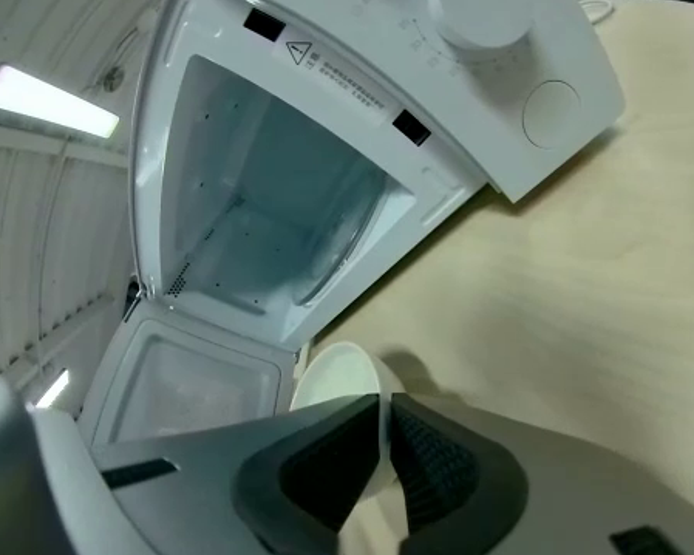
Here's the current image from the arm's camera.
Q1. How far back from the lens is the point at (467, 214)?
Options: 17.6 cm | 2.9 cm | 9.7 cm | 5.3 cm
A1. 17.6 cm

